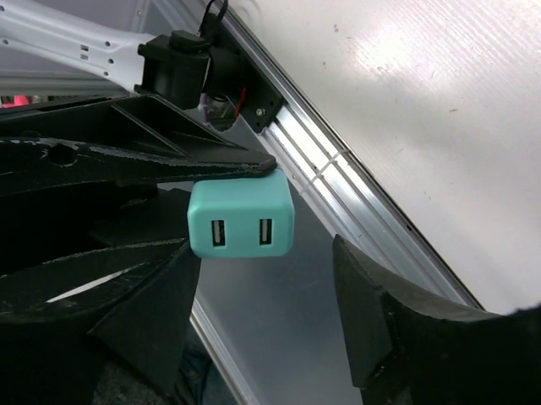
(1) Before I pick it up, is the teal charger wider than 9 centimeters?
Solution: No.
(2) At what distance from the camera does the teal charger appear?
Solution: 12.4 centimeters.
